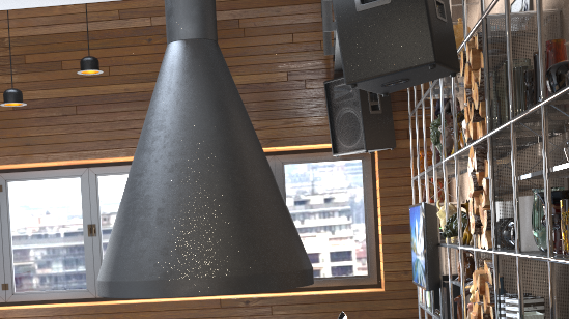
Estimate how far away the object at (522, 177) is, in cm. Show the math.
Edge pixels: (485, 166), (544, 174)
Real span ~ 29.5 cm
Span in pixels = sqrt((544 - 485)**2 + (174 - 166)**2) = 60 px
Focal length ~ 920 px
Distance = focal length * real span / span in pixels = 920 * 29.5 / 60 = 452.3 cm
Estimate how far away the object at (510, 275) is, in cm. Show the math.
Edge pixels: (485, 263), (546, 263)
Real span ~ 30.3 cm
Span in pixels = 546 - 485 = 61 px
Distance = focal length * real span / span in pixels = 920 * 30.3 / 61 = 457.0 cm
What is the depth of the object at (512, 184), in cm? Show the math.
Edge pixels: (474, 182), (541, 182)
Real span ~ 33.2 cm
Span in pixels = 541 - 474 = 67 px
Distance = focal length * real span / span in pixels = 920 * 33.2 / 67 = 455.9 cm
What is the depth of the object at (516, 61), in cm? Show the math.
Edge pixels: (483, 61), (537, 58)
Real span ~ 26.5 cm
Span in pixels = sqrt((537 - 483)**2 + (61 - 58)**2) = 54 px
Distance = focal length * real span / span in pixels = 920 * 26.5 / 54 = 451.5 cm
